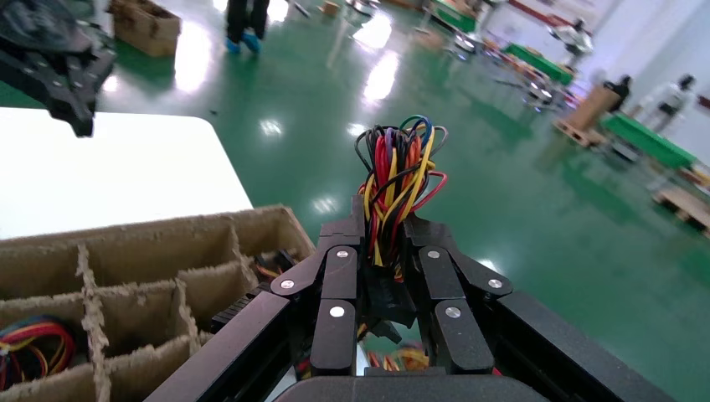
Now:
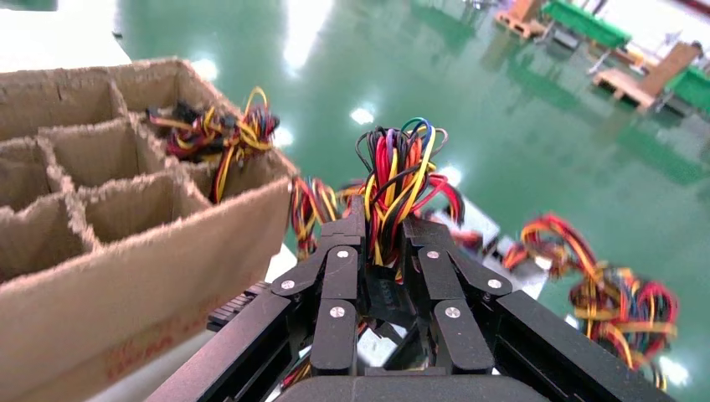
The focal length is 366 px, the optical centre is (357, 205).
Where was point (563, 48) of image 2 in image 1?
[623, 160]
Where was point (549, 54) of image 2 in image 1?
[607, 163]
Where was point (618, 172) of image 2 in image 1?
[679, 300]
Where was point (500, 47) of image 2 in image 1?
[556, 151]
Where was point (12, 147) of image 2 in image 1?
[160, 288]
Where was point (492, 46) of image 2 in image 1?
[548, 149]
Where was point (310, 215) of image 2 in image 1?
hidden
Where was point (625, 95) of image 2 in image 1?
[689, 218]
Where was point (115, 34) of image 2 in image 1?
[210, 109]
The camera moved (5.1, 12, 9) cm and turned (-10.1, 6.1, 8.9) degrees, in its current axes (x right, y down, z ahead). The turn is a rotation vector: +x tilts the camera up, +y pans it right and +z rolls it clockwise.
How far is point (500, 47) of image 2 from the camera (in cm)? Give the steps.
Match in image 1: (556, 151)
Lens distortion: small
Without the rotation = (556, 151) rotated by (10.1, -6.1, -8.9) degrees = (501, 60)
Parallax in y = 60 − 47 = 13 px
Pixels from centre = 60 − 205 = -145 px
Depth = (focal length × move down − pixels from centre × move ahead) / parallax = (366 × 12 − (-145) × 9) / 13 = (4392 − (-1305)) / 13 = 5697 / 13 = 438.2 cm
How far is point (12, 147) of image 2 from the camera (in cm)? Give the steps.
Match in image 1: (160, 288)
Lens distortion: small
Without the rotation = (160, 288) rotated by (10.1, -6.1, -8.9) degrees = (125, 259)
Parallax in x = 125 − 12 = 113 px
Pixels from centre = 125 − 357 = -232 px
Depth = (focal length × move right − pixels from centre × move ahead) / parallax = (366 × 5.1 − (-232) × 9) / 113 = (1866.6 − (-2088)) / 113 = 3954.6 / 113 = 35.0 cm
